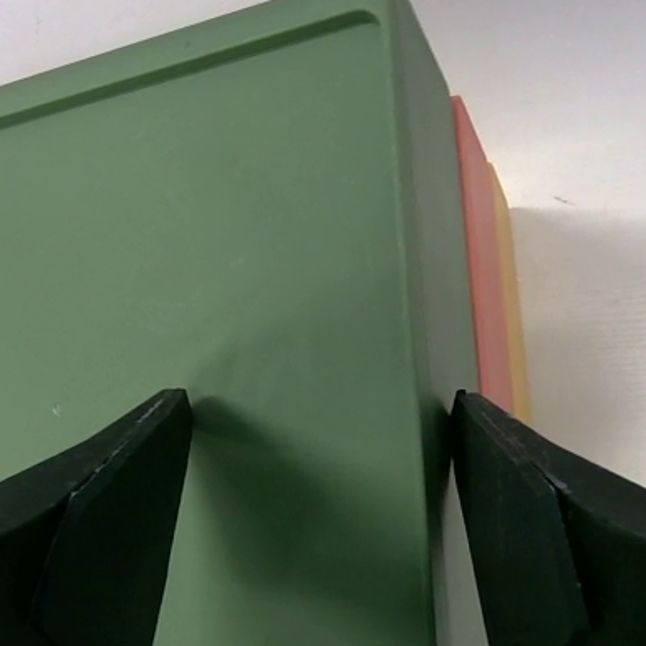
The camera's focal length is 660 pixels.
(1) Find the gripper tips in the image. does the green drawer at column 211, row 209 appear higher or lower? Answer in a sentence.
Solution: In the image, the green drawer at column 211, row 209 appears higher than the gripper tips.
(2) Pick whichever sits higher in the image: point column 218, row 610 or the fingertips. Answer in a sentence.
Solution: The fingertips are higher in the image.
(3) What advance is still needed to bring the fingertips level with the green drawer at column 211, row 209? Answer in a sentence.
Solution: Measured along the approach axis, the fingertips are short of the green drawer at column 211, row 209 by 35 millimeters.
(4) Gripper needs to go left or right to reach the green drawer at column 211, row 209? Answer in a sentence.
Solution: Aligning the TCP with the green drawer at column 211, row 209 requires a shift to the left.
